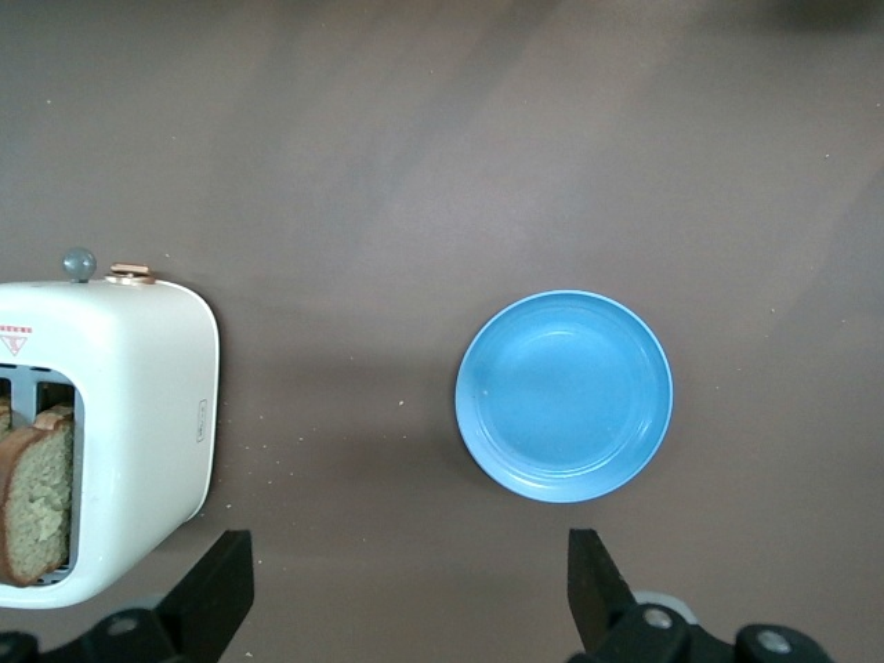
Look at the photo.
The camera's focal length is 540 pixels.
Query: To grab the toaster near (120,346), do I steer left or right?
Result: left
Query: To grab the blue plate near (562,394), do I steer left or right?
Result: right
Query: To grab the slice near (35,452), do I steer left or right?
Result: left
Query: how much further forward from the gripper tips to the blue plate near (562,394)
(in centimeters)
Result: 34.4
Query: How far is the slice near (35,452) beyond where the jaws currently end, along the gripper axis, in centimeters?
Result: 16.3
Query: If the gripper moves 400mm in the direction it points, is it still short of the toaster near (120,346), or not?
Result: no
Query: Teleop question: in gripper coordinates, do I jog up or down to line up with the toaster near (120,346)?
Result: up
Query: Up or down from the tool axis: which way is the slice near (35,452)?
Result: down
